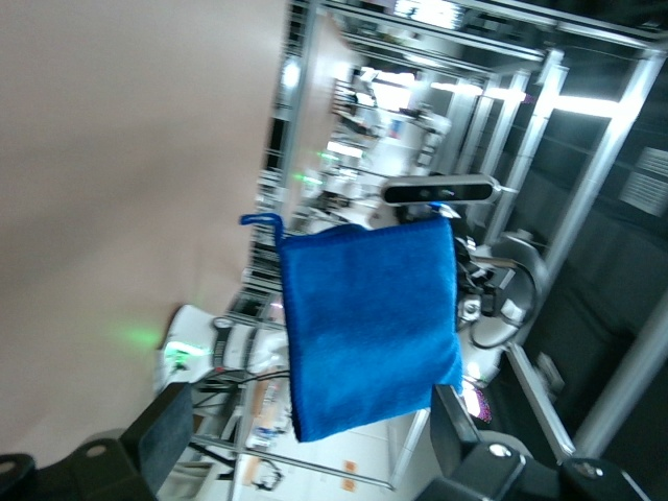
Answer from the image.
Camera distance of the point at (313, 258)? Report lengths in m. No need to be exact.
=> about 0.30 meters
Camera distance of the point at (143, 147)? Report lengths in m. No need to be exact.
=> about 0.68 meters
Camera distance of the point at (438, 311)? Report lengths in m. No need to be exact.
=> about 0.33 meters
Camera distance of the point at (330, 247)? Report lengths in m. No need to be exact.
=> about 0.31 meters
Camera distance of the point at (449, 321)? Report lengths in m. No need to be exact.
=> about 0.33 meters
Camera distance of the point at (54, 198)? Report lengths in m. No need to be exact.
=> about 0.50 meters
